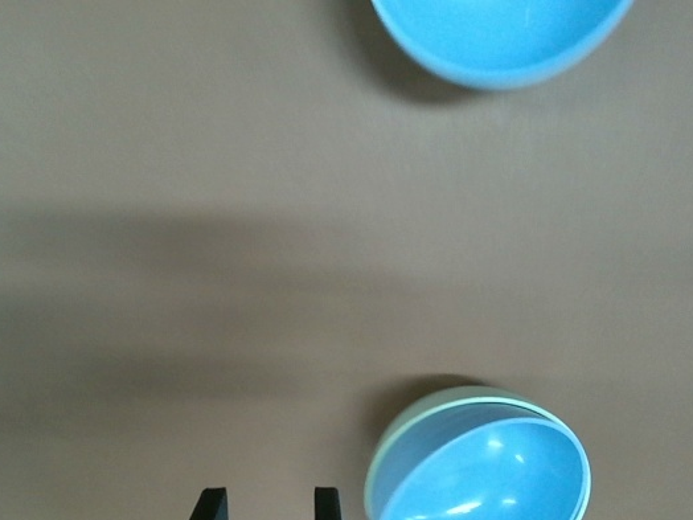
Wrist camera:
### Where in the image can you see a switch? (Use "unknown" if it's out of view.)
unknown

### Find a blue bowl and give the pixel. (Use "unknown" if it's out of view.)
[484, 496]

